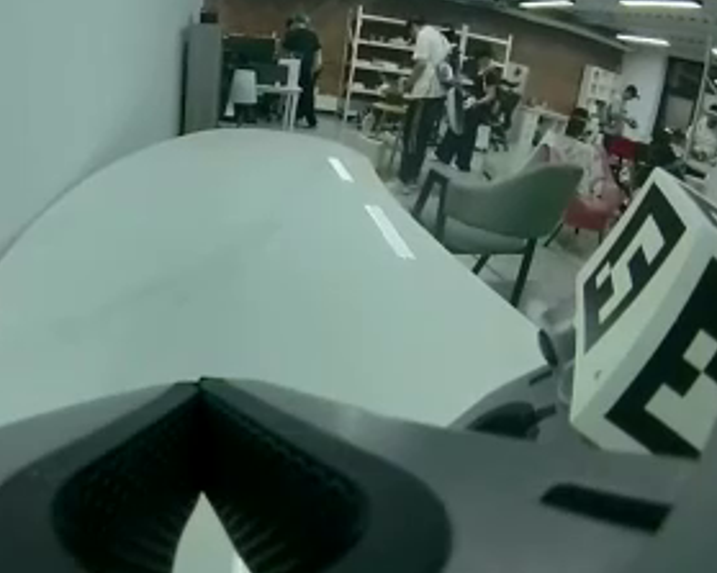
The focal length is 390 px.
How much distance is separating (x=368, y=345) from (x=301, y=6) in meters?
4.773

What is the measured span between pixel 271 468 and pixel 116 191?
0.536 meters

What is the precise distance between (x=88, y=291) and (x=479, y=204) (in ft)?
3.954

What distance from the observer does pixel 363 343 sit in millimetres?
368

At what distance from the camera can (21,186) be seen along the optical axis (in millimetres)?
304

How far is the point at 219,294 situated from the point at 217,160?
0.419 m

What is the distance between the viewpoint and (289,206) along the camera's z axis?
22.43 inches

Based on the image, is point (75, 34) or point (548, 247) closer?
point (75, 34)

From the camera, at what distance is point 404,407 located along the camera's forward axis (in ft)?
1.049

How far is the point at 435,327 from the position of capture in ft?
1.366

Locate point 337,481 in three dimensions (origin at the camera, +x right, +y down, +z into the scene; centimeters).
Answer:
(-0.2, 3.6, 7.4)

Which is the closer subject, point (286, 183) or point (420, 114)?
point (286, 183)

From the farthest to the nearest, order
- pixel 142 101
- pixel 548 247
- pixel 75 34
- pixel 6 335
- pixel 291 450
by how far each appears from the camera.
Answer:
1. pixel 548 247
2. pixel 142 101
3. pixel 75 34
4. pixel 6 335
5. pixel 291 450

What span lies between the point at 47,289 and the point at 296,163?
570 mm

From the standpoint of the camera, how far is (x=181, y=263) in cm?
38.3

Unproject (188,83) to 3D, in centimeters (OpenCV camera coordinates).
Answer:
(-63.2, -80.7, 130.4)

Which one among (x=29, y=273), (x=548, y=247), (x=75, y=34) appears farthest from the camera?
(x=548, y=247)

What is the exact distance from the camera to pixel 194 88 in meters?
1.320

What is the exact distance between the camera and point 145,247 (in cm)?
38.3

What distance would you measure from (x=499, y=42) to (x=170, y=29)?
476.4 cm

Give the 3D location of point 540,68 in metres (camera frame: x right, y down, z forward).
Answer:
(2.564, -2.616, 4.789)

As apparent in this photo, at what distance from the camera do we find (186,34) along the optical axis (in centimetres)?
128.5

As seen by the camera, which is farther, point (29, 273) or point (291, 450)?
point (29, 273)
